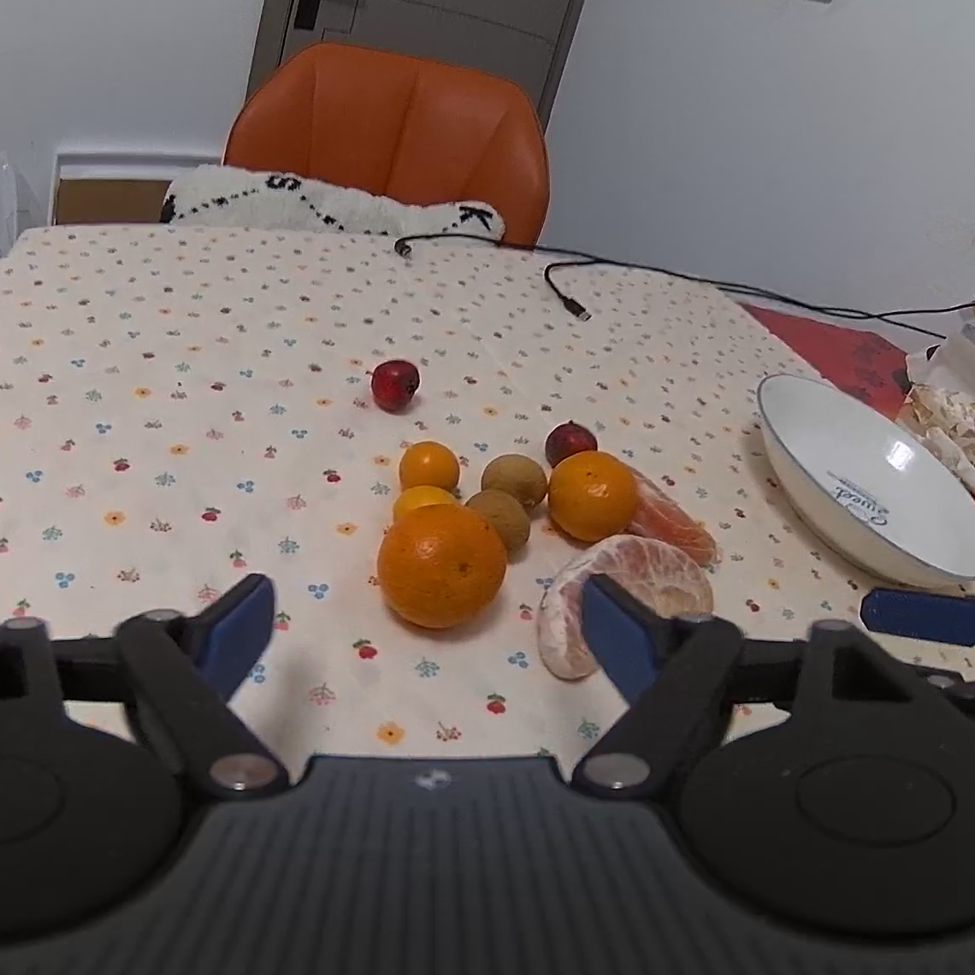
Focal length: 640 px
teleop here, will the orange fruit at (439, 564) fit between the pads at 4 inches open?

yes

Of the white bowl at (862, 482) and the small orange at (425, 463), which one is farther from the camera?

the white bowl

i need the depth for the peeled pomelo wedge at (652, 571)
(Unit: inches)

9 inches

